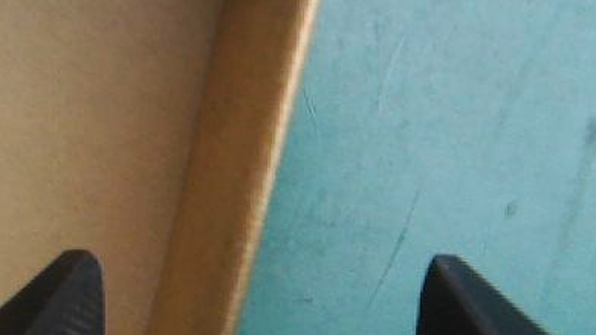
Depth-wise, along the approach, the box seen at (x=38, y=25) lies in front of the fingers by 12.0 cm.
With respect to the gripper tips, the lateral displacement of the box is 6.7 cm left.
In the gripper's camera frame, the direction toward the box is up.
